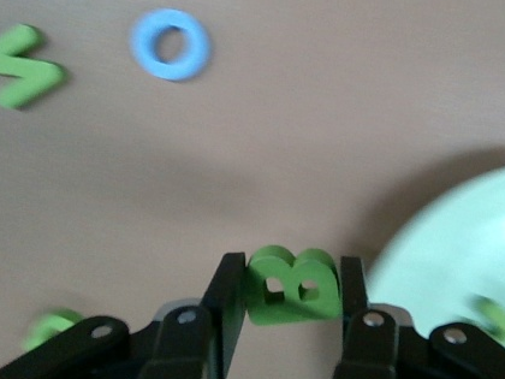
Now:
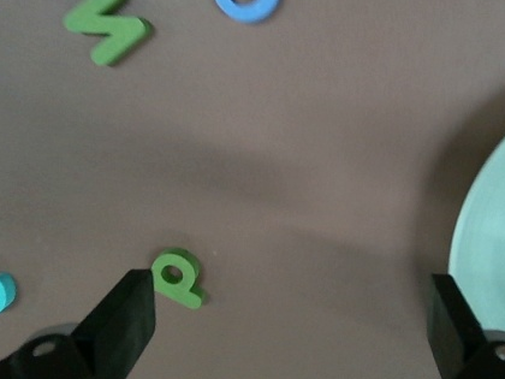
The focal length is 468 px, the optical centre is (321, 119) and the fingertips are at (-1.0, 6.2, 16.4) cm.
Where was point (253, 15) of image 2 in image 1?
[177, 72]
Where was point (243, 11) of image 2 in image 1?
[167, 68]
